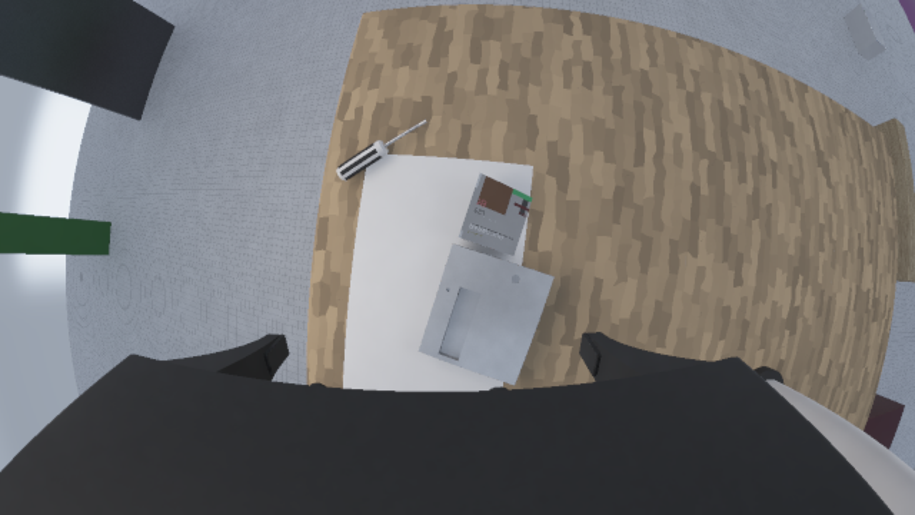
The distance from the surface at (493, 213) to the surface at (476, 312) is 10.8 cm.
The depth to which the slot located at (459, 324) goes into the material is 0.9 cm.
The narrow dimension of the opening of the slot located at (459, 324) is 2.4 cm.
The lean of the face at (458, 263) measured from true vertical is 90°.
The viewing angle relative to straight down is 10°.
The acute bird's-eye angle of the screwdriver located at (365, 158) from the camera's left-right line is 28°.
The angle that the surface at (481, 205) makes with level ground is 37°.
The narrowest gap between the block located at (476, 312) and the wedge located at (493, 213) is 0.7 cm.
